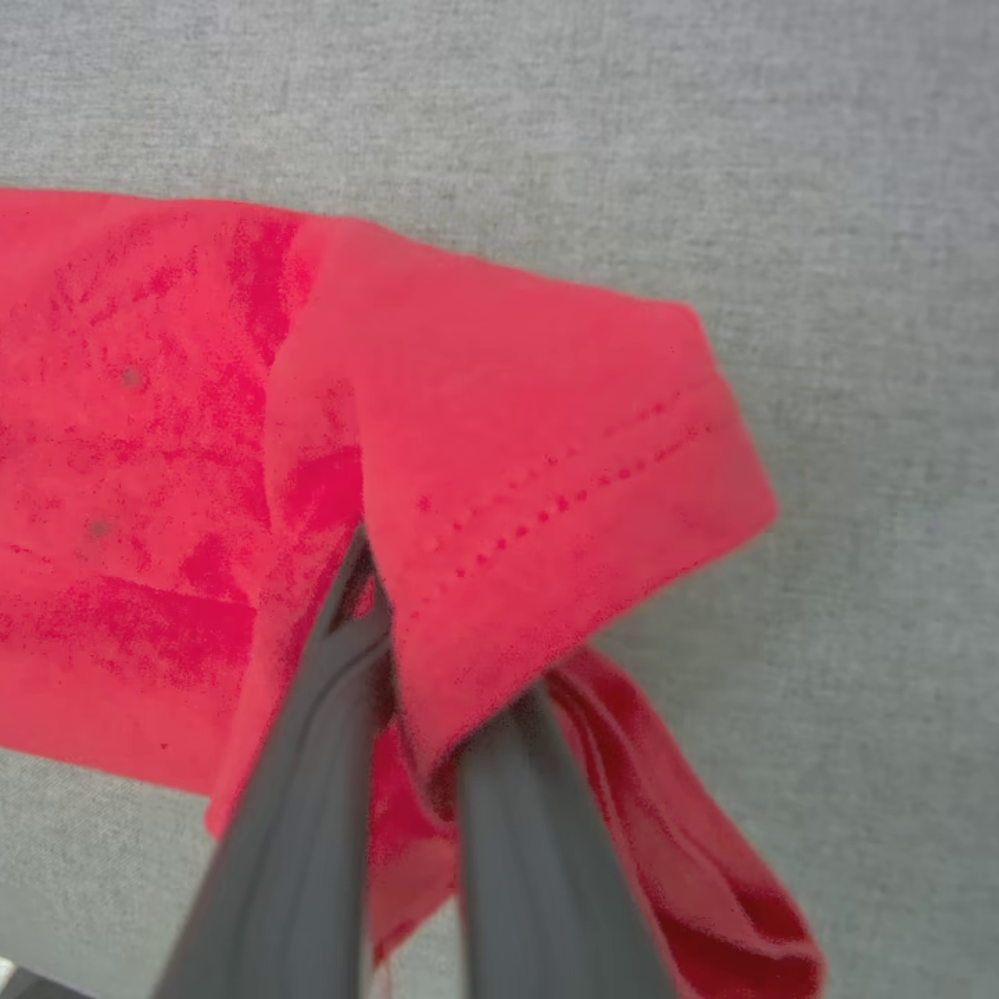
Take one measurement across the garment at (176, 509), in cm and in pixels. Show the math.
True size ≈ 14.5 cm
Opposite edges: (142, 778), (216, 203)
Size in the image = √((216 - 142)² + (778 - 203)²) = 580 px
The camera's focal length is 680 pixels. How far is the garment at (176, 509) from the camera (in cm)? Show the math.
Depth = focal length × true size / size in the image = 680 × 14.5 / 580 = 17.0 cm
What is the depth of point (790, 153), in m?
0.138
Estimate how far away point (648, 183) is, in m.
0.144
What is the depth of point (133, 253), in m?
0.163
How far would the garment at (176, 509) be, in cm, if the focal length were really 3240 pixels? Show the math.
Depth = focal length × true size / size in the image = 3240 × 14.5 / 580 = 81.0 cm
